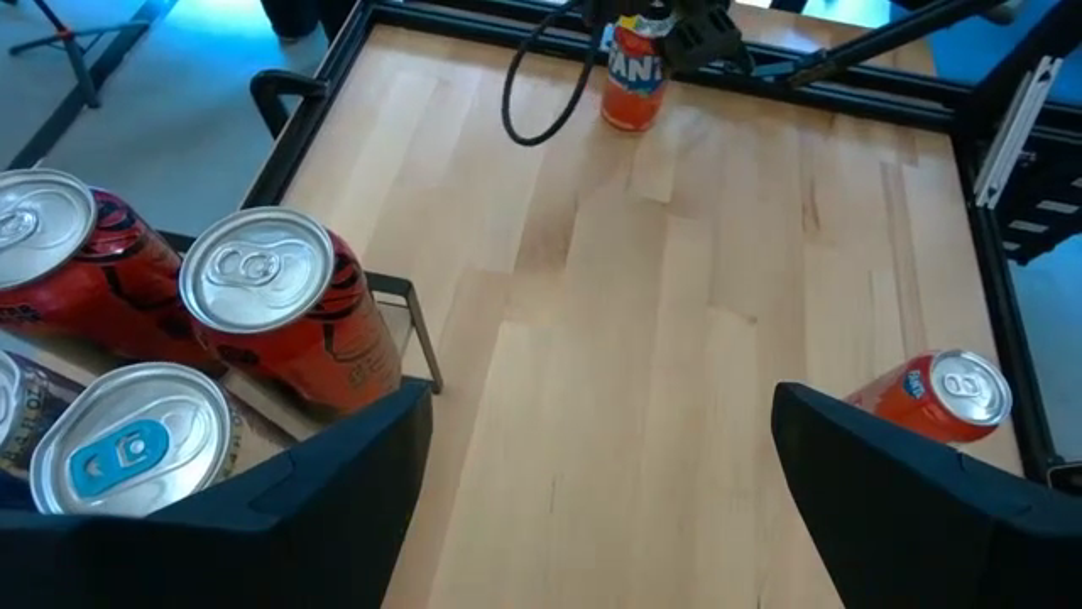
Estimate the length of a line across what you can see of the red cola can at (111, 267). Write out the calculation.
Physical size: about 5.5 cm
Endpoints: (95, 342), (126, 204)
Apparent size = sqrt((126 - 95)^2 + (342 - 204)^2) = 141 px
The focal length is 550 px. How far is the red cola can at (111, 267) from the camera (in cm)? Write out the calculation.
Depth = focal length * physical size / apparent size = 550 * 5.5 / 141 = 21.5 cm
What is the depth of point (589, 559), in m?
0.410
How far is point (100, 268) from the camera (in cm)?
20.2
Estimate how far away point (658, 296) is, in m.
0.518
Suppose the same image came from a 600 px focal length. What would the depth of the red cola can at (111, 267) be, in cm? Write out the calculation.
Depth = focal length * physical size / apparent size = 600 * 5.5 / 141 = 23.4 cm
